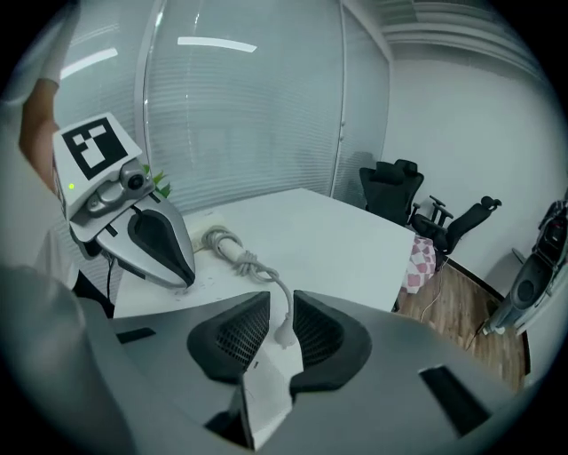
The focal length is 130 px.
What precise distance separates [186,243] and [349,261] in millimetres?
308

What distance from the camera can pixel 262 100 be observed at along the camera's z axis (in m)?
0.47

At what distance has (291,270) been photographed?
0.864ft

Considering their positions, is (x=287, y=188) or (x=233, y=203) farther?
(x=287, y=188)

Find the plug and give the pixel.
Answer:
[284,332]

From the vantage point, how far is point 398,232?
0.38 m

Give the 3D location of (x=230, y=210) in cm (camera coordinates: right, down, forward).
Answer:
(-20.7, -5.4, 49.1)

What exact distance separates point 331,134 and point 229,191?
775mm

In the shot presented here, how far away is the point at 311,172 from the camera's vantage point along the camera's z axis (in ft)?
2.77

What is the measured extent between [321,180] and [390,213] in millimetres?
713

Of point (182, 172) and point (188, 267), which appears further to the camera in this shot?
point (182, 172)

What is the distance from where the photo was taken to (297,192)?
0.70 m

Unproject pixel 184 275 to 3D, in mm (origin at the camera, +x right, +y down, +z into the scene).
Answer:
(-106, 54, 118)

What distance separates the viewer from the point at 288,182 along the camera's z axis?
75.9cm

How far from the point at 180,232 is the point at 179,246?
1.8cm

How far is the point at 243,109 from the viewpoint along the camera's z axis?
451 mm

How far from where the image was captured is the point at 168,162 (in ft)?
1.22

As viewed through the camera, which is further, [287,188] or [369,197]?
[369,197]
